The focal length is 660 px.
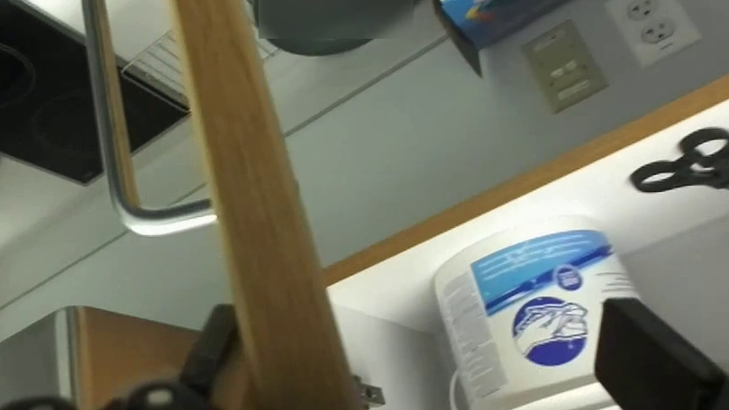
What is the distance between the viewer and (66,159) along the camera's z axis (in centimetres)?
111.8

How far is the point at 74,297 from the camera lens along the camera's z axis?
1.23 m

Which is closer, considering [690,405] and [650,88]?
[690,405]

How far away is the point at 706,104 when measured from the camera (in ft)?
1.60

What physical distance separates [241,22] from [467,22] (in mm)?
733

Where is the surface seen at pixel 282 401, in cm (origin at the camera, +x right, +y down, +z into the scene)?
(-1.6, 3.9, 12.9)

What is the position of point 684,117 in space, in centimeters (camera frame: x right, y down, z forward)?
(21.9, -6.0, 49.1)

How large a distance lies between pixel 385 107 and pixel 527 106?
0.22 metres

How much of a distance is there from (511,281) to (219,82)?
42.3cm

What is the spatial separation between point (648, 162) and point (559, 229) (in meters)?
0.08

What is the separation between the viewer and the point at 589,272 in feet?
1.78

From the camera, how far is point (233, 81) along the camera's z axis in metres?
0.16

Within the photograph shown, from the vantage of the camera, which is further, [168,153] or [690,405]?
[168,153]

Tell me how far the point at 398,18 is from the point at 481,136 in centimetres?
23.9

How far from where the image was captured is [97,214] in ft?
4.06

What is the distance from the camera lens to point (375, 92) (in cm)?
106.8

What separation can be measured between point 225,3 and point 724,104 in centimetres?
42.2

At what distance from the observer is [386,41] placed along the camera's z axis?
108.2 centimetres

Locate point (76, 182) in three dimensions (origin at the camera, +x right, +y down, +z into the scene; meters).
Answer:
(-0.534, -0.043, 1.176)

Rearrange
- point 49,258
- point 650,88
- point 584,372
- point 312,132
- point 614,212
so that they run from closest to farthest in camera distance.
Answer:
point 584,372, point 614,212, point 650,88, point 312,132, point 49,258

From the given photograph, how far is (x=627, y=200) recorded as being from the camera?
0.58 meters

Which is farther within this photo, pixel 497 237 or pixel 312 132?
pixel 312 132

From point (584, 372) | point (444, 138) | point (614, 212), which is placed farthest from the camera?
point (444, 138)
